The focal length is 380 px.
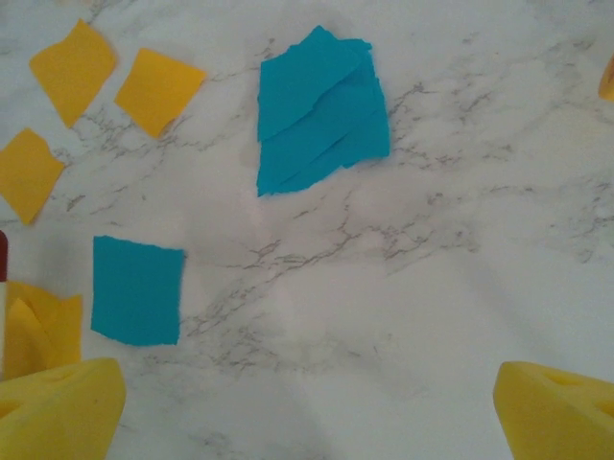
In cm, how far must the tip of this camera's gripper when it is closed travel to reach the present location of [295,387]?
10.5

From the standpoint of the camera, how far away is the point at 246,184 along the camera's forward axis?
8.40 inches

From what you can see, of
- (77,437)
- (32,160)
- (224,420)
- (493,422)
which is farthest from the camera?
(32,160)

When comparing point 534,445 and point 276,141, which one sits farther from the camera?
point 276,141

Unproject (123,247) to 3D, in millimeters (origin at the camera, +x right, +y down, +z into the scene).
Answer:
(-108, 9, 222)

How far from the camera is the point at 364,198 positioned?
0.198 m

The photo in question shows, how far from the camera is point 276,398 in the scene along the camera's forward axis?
190 millimetres

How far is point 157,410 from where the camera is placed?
0.660 feet

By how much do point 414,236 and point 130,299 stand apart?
0.161 m

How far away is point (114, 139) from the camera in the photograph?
237 mm

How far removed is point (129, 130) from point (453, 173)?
194 mm

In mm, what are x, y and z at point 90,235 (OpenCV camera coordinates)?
(-132, 1, 228)

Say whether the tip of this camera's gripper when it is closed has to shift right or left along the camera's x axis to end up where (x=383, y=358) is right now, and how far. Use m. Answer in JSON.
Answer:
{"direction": "right", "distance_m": 0.037}

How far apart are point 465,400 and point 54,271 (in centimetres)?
24.1

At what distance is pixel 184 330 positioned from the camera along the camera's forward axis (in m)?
0.206

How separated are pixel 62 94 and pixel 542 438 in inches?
12.07

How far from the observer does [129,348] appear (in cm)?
21.1

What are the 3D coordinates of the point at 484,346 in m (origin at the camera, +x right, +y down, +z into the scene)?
(0.083, 0.053, 0.175)

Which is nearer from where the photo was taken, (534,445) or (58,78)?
(534,445)

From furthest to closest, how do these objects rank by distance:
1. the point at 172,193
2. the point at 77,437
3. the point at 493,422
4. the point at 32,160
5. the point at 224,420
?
the point at 32,160, the point at 172,193, the point at 224,420, the point at 493,422, the point at 77,437

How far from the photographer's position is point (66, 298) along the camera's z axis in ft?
0.735

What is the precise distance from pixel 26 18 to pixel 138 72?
0.110 m

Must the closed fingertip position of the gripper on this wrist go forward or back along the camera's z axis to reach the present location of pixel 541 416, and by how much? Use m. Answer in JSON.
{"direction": "back", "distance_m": 0.017}

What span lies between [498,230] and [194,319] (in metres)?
0.164

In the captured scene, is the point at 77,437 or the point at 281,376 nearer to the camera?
the point at 77,437

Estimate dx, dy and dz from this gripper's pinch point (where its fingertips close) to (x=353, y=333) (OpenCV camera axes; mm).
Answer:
(23, 14, 95)

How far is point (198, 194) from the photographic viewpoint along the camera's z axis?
218mm
